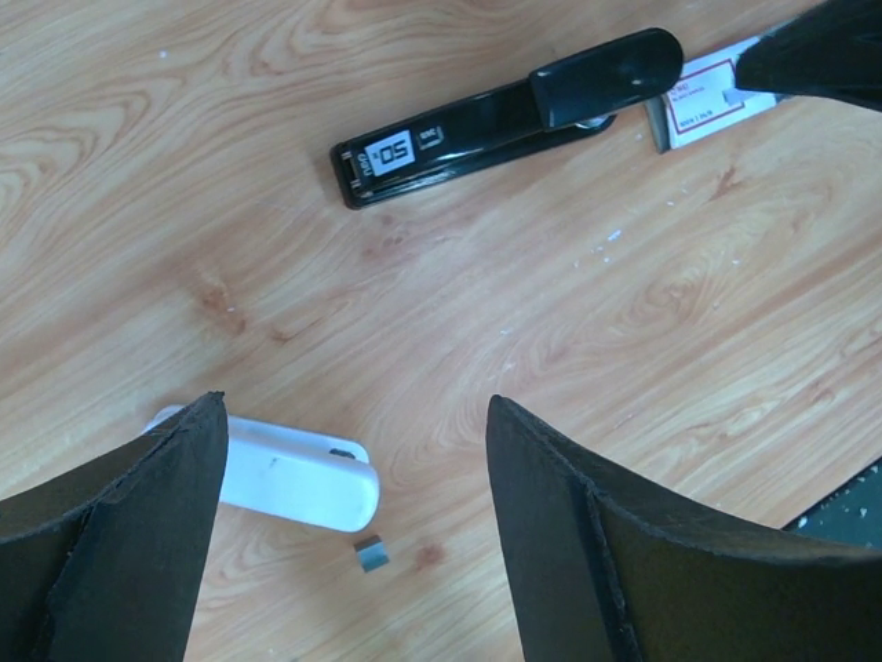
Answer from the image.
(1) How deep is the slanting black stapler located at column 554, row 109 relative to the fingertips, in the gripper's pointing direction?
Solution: About 14.6 centimeters.
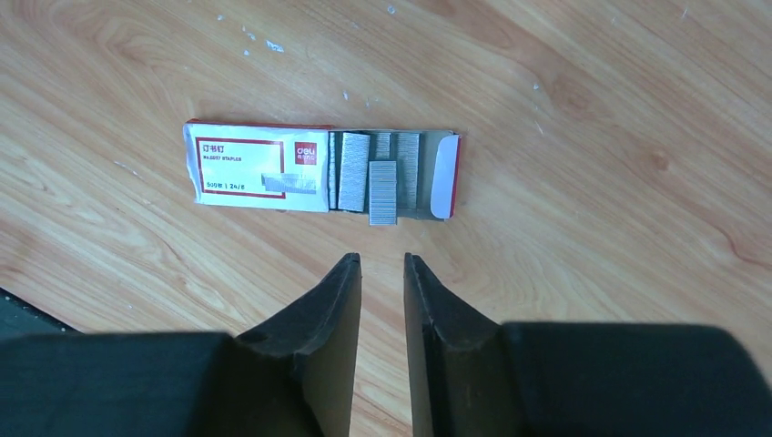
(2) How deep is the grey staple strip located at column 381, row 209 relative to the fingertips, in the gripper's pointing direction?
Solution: About 3.3 centimeters.
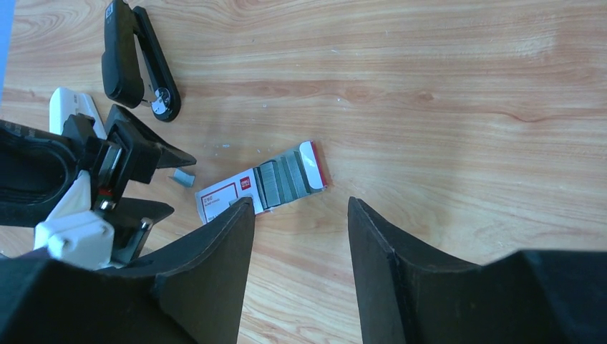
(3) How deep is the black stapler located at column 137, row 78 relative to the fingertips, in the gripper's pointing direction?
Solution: About 16.8 centimeters.
